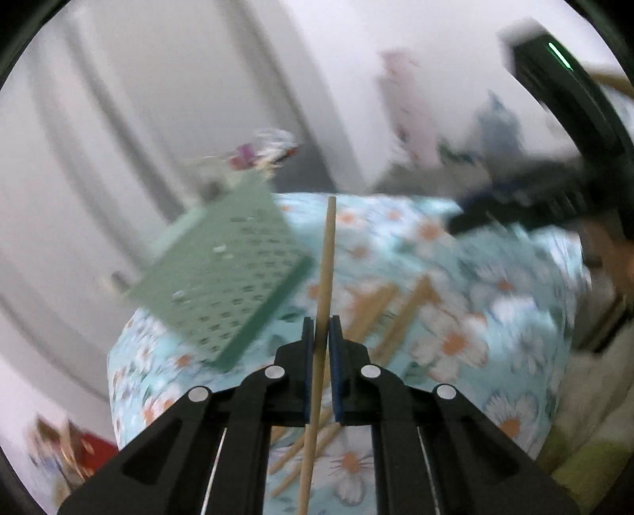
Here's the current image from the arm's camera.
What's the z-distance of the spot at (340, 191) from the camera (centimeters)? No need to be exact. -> About 157 cm.
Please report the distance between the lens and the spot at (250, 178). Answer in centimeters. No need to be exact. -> Around 23 cm.
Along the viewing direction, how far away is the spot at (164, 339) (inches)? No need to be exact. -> Somewhere near 12 in.
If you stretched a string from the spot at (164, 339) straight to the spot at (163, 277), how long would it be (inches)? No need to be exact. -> Estimated: 7 in.
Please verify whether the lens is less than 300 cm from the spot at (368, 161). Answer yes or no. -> Yes
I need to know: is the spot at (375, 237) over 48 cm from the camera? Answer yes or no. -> No
